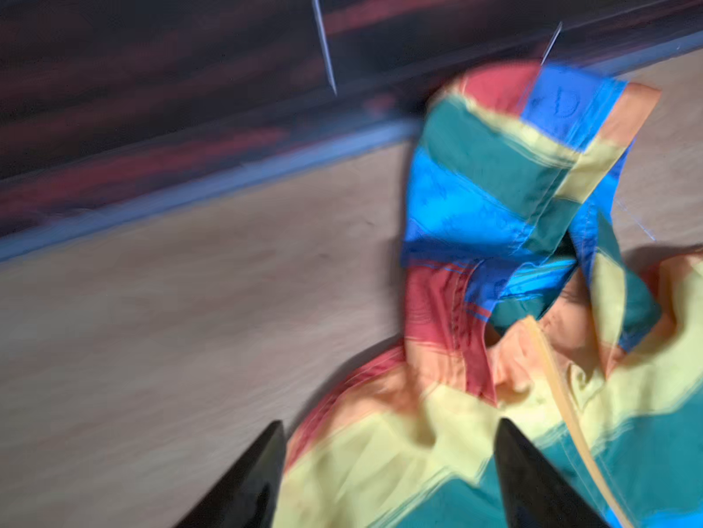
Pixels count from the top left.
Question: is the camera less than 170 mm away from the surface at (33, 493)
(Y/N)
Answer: N

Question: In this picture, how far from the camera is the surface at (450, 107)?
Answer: 245 mm

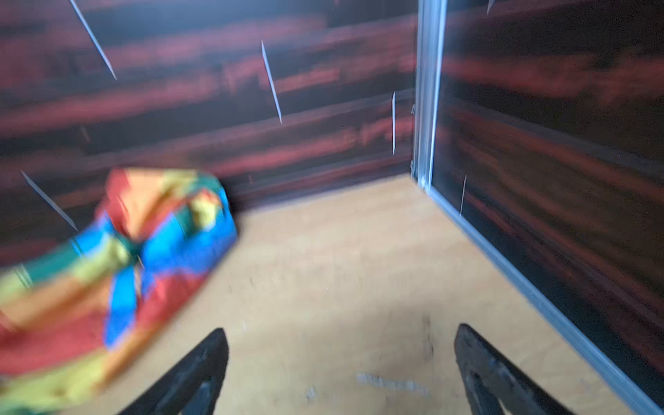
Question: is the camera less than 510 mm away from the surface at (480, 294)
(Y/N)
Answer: Y

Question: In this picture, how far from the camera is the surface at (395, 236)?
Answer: 373 mm

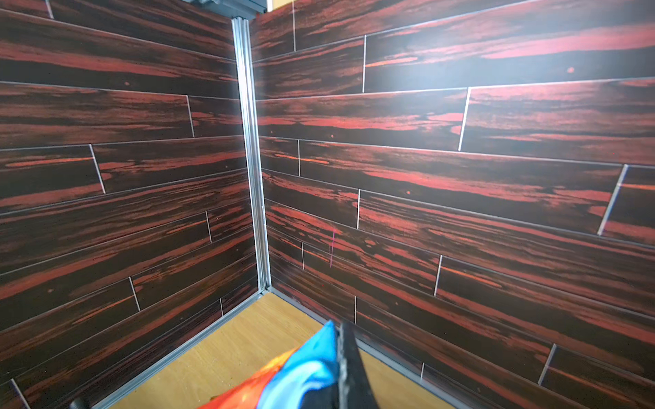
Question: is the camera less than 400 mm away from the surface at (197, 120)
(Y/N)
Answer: N

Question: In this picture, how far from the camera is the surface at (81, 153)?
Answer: 521 mm

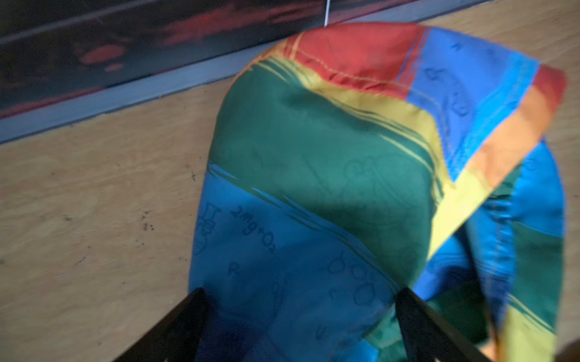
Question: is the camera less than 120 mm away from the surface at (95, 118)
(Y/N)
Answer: N

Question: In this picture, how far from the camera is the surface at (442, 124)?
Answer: 94 mm

